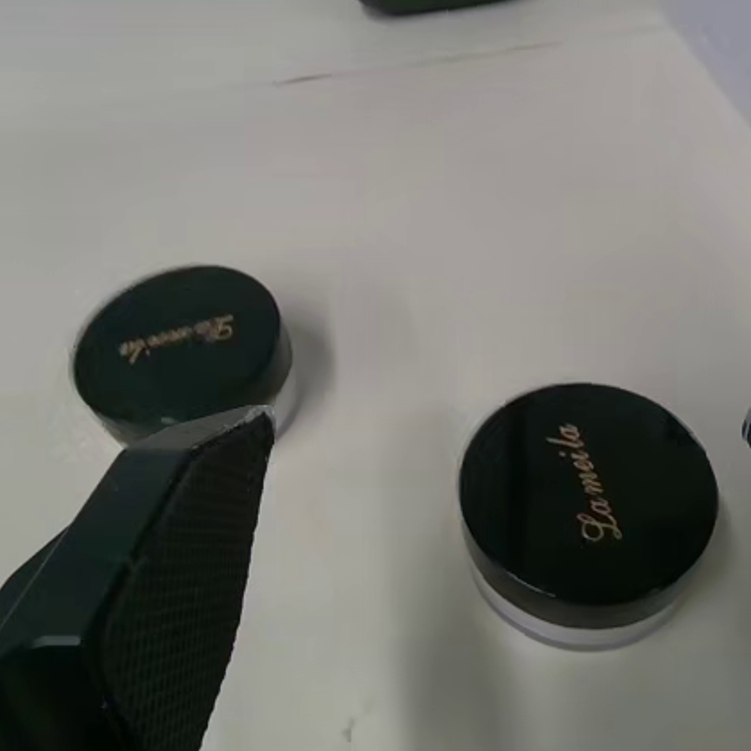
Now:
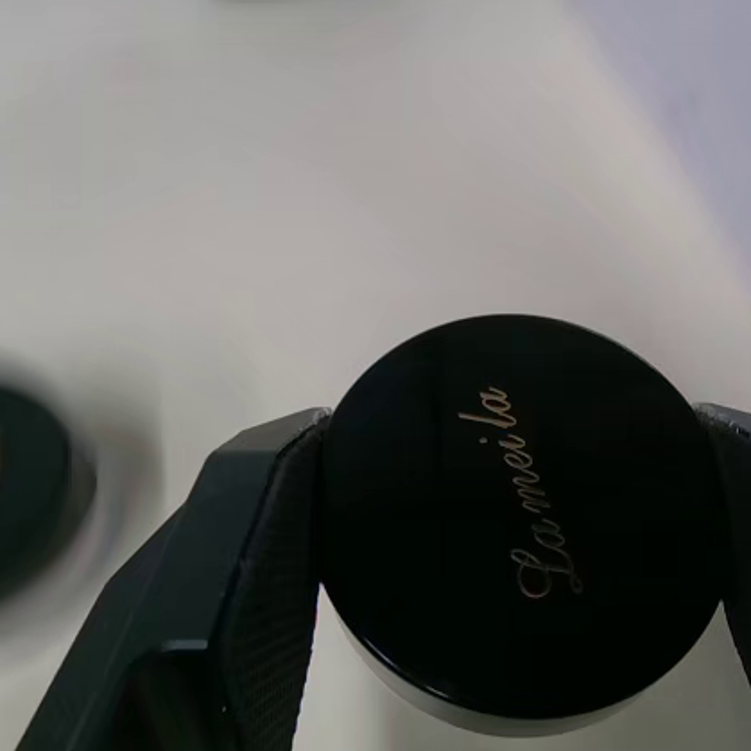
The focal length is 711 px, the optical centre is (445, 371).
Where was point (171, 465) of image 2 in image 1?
[341, 358]
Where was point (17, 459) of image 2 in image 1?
[241, 330]
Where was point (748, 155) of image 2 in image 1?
out of view
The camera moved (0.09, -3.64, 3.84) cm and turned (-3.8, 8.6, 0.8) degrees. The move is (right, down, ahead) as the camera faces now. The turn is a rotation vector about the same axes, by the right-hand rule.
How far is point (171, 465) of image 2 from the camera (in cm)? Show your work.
In image 1: (341, 358)
Lens distortion: small
With the camera's turn undone = (341, 358) rotated by (3.8, -8.6, -0.8) degrees = (228, 312)
Parallax in y = 312 - 465 = -153 px
Pixels from centre = 312 - 371 = -59 px
Depth = (focal length × move down - pixels from centre × move ahead) / parallax = (711 × (-3.64) - (-59) × 3.84) / (-153) = (-2588.04 - (-226.56)) / (-153) = -2361.48 / (-153) = 15.4 cm
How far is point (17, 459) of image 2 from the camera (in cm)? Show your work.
In image 1: (241, 330)
Lens distortion: small
With the camera's turn undone = (241, 330) rotated by (3.8, -8.6, -0.8) degrees = (117, 282)
Parallax in y = 282 - 459 = -177 px
Pixels from centre = 282 - 371 = -89 px
Depth = (focal length × move down - pixels from centre × move ahead) / parallax = (711 × (-3.64) - (-89) × 3.84) / (-177) = (-2588.04 - (-341.76)) / (-177) = -2246.28 / (-177) = 12.7 cm
